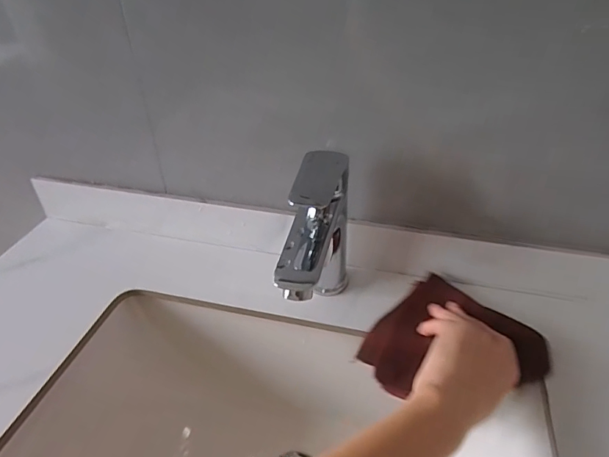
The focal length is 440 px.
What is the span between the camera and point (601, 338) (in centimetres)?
43.0

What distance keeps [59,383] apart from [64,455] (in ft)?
0.209

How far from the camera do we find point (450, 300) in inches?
18.33

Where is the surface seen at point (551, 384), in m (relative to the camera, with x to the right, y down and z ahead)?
(0.224, 0.141, 0.396)

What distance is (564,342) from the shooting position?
428 millimetres

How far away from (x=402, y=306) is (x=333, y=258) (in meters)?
0.088

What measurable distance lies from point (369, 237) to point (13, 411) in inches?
14.84

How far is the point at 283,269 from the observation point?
345 mm

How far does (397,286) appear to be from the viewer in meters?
0.500

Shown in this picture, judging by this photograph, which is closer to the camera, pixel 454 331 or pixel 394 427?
pixel 394 427

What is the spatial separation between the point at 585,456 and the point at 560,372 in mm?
76

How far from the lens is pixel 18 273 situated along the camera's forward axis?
1.643 feet

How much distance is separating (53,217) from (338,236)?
0.386m

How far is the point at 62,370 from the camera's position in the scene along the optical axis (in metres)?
0.430

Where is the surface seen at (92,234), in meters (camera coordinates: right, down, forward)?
(-0.270, 0.007, 0.574)

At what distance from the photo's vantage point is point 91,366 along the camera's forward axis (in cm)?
44.9

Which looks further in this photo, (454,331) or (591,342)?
(591,342)

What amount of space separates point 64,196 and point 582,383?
622 mm

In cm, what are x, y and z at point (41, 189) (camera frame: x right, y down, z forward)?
(-34.6, -5.2, 59.5)

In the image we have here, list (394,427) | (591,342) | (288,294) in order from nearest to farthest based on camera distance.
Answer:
1. (394,427)
2. (288,294)
3. (591,342)

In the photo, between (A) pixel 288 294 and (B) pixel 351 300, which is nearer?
(A) pixel 288 294

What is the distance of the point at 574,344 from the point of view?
426 mm

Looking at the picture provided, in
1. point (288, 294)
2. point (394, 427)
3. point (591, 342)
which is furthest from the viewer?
point (591, 342)
